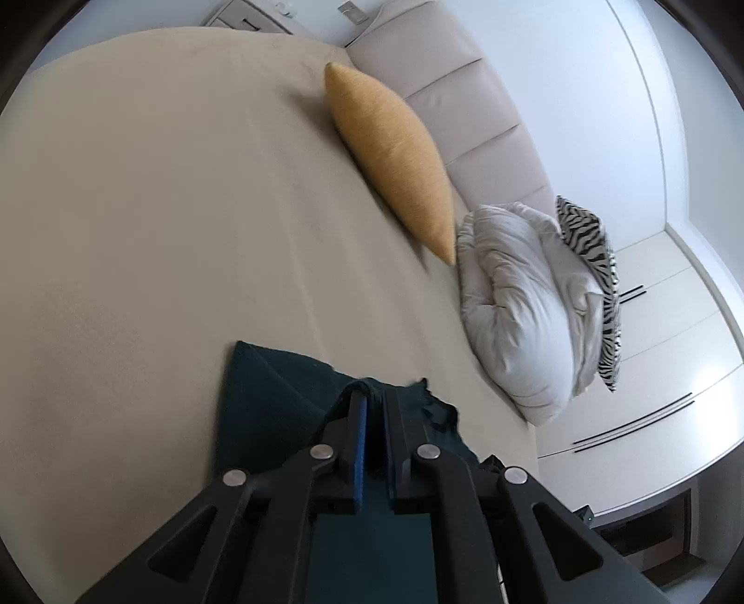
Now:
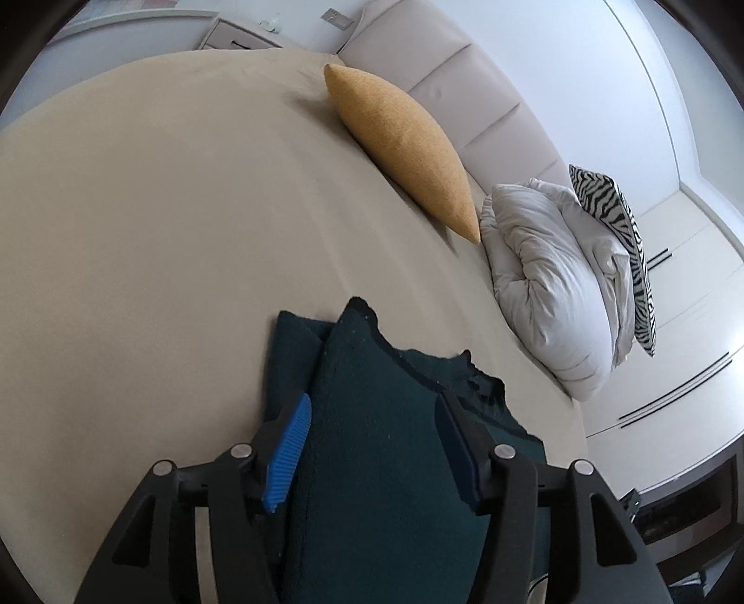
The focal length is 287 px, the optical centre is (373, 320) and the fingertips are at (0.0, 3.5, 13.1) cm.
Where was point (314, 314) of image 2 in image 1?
[272, 341]
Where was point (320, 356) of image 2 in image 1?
[274, 387]
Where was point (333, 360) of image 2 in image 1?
[286, 392]
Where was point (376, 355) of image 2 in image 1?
[330, 385]
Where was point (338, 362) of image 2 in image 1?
[291, 394]
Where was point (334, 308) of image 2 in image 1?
[293, 332]
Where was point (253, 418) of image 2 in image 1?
[206, 448]
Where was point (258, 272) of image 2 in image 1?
[220, 292]
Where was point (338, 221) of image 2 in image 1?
[310, 234]
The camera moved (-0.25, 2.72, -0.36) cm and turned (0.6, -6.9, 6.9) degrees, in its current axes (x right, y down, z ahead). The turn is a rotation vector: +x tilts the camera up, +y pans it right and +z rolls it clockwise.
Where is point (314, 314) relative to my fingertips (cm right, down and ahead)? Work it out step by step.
Same point in image 1: (272, 341)
Lens distortion: small
Corrected for the turn = (272, 341) rotated by (-0.6, 6.9, -6.9) degrees = (313, 353)
Parallax in y = 353 - 314 = 39 px
Pixels from centre = 353 - 320 = 33 px
Depth = (focal length × move down - pixels from centre × move ahead) / parallax = (287 × 2.72 - 33 × (-0.36)) / 39 = (780.64 - (-11.88)) / 39 = 792.52 / 39 = 20.3 cm
Right of the camera = (x - centre x) × depth / focal length = (314 - 373) × 20.3 / 287 = -4.2 cm
Down from the camera = (y - centre y) × depth / focal length = (314 - 320) × 20.3 / 287 = -0.4 cm
Offset = (right, down, depth) - fingertips = (-4.2, -0.4, 20.3) - (0.0, 3.5, 13.1) = (-4.2, -3.9, 7.2) cm
Between the fingers? no
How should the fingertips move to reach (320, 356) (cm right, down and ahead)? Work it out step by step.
Same point in image 1: (274, 387)
Lens distortion: too large to triangulate
Depth by eye ≈ 18.5 cm
Right of the camera = (x - centre x) × depth / focal length = (320 - 373) × 18.5 / 287 = -3.4 cm
Down from the camera = (y - centre y) × depth / focal length = (356 - 320) × 18.5 / 287 = 2.3 cm
Offset = (right, down, depth) - fingertips = (-3.4, 2.3, 18.5) - (0.0, 3.5, 13.1) = (-3.4, -1.2, 5.4) cm
Between the fingers? no
